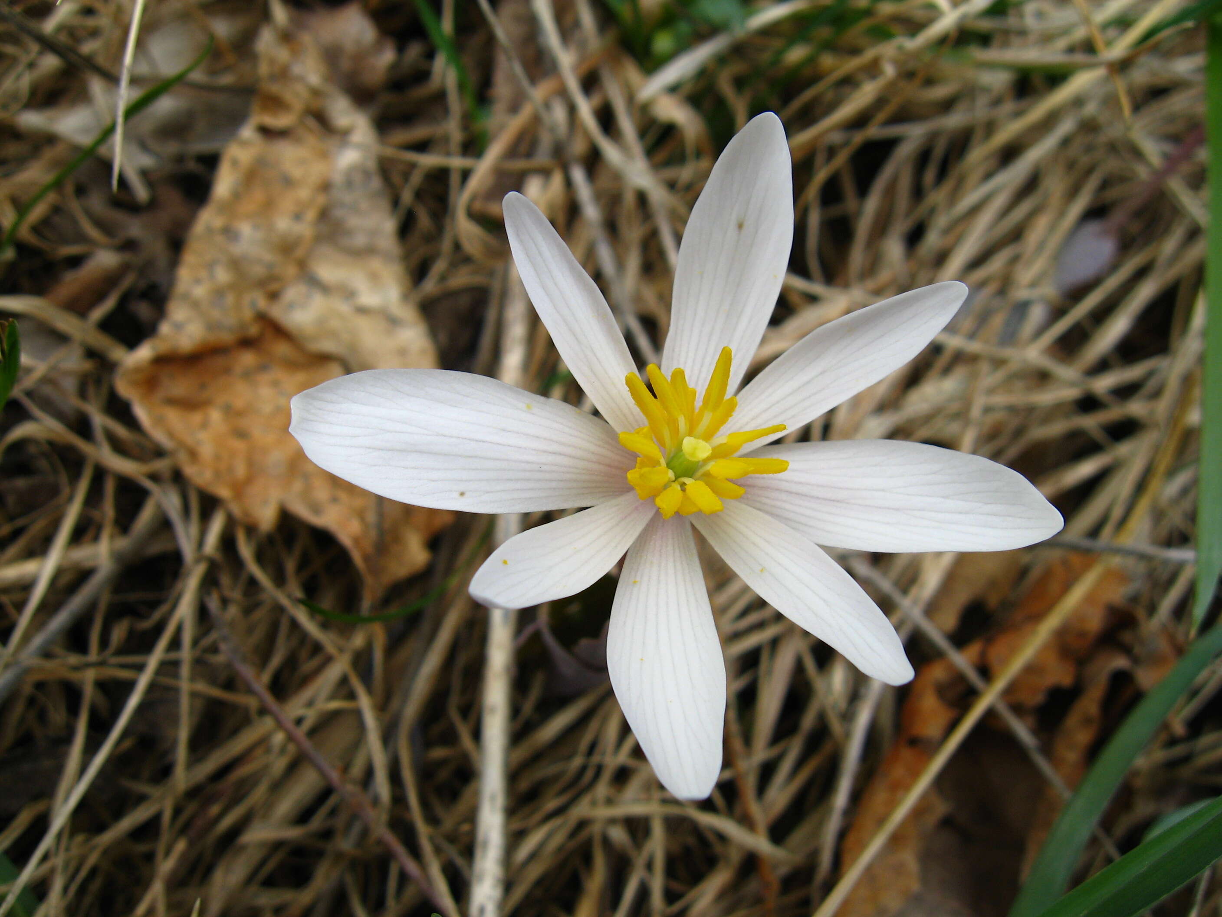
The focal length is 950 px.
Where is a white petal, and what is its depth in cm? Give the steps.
Location: (460, 443)
Opposite edges: (294, 416), (631, 467)
Size in pixels = sqrt((631 - 294)^2 + (467 - 416)^2) = 341 px
Real size ≈ 2.1 cm
Depth = focal length * real size / size in pixels = 950 * 2.1 / 341 = 5.9 cm
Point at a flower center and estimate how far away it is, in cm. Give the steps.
Location: (691, 443)
Opposite edges: (652, 363), (717, 511)
Size in pixels = sqrt((717 - 652)^2 + (511 - 363)^2) = 162 px
Real size ≈ 1.1 cm
Depth = focal length * real size / size in pixels = 950 * 1.1 / 162 = 6.5 cm
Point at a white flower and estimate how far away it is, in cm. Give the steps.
Location: (682, 456)
Opposite edges: (297, 413), (1055, 511)
Size in pixels = sqrt((1055 - 297)^2 + (511 - 413)^2) = 764 px
Real size ≈ 4.9 cm
Depth = focal length * real size / size in pixels = 950 * 4.9 / 764 = 6.1 cm
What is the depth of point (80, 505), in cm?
7.7
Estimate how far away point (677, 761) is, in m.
0.054
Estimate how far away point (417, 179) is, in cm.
9.3
